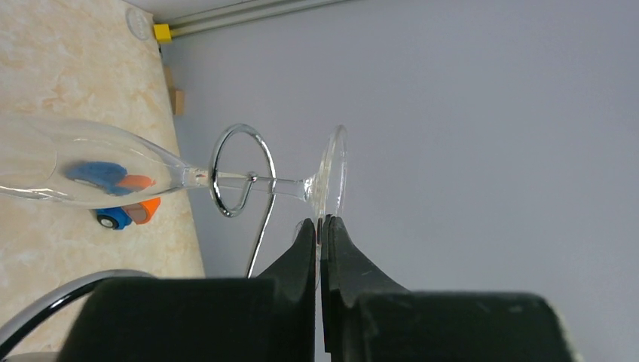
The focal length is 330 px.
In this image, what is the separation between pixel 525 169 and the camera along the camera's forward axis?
59.4 cm

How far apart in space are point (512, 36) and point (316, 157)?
1.359 ft

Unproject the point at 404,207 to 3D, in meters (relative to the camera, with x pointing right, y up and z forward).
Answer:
(0.159, -0.053, 0.652)

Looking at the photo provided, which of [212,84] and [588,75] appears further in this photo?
[212,84]

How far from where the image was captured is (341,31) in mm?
615

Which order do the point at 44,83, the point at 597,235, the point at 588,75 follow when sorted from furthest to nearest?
the point at 597,235 → the point at 588,75 → the point at 44,83

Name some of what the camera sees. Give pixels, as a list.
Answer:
- wine glass rack (243, 127)

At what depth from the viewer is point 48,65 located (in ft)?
1.319

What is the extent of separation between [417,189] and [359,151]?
0.447 ft

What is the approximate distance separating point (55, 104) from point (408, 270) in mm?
643

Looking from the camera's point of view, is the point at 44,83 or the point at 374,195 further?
the point at 374,195

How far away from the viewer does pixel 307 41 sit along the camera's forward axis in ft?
2.065

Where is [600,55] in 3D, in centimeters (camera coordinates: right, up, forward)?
(46.5, 21.1, 54.2)

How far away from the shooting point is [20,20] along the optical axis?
0.377 metres

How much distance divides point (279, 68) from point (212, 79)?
15.0cm

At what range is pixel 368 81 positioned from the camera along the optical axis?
0.623m

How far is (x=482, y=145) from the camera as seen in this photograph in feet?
1.977

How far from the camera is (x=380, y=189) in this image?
2.150 ft
